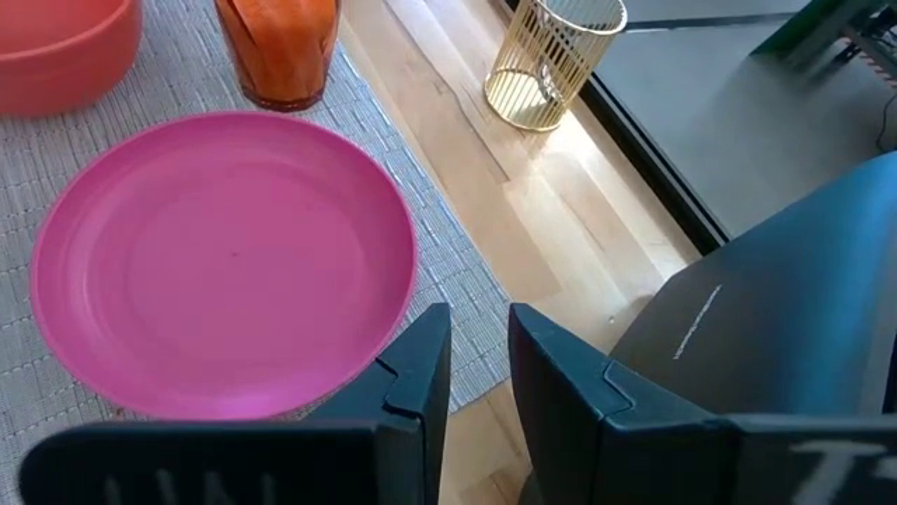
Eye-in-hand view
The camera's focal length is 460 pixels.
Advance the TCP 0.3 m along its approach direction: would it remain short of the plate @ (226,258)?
nope
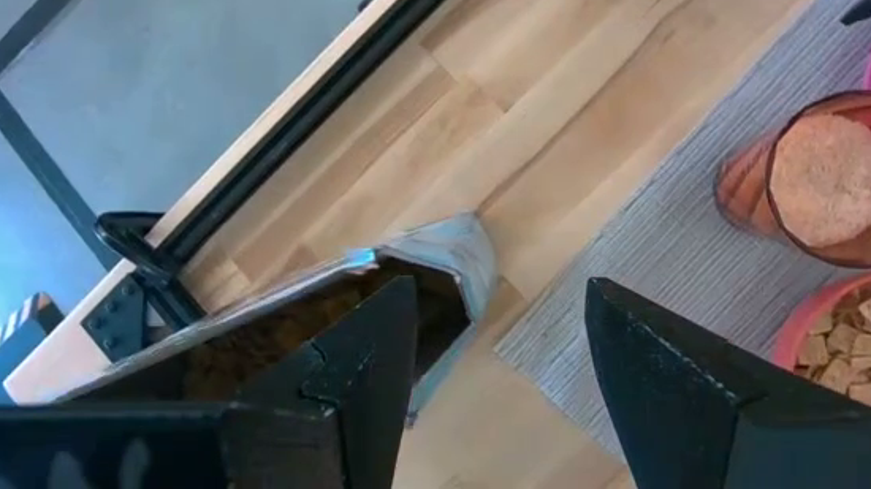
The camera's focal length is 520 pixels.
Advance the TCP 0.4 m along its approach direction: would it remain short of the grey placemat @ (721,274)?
nope
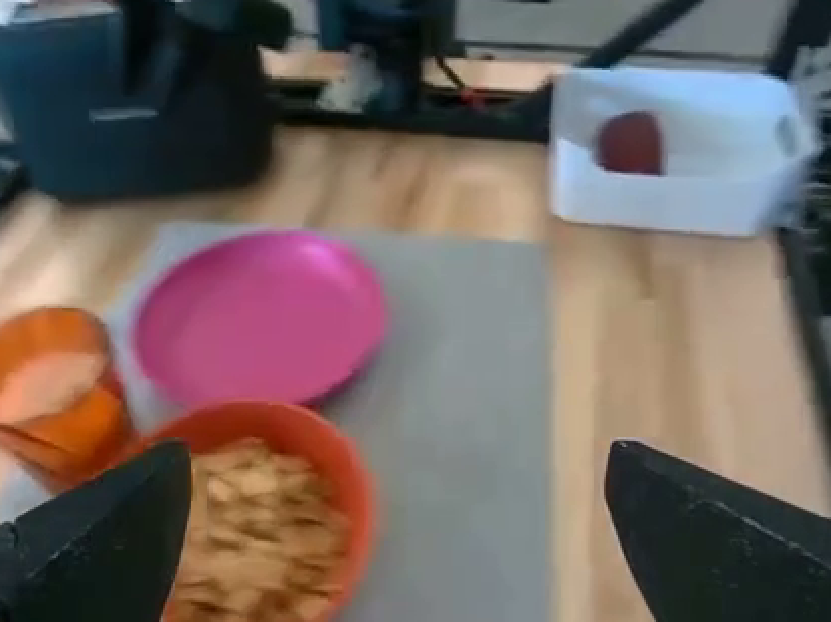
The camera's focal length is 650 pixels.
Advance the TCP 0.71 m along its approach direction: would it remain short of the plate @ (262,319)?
nope
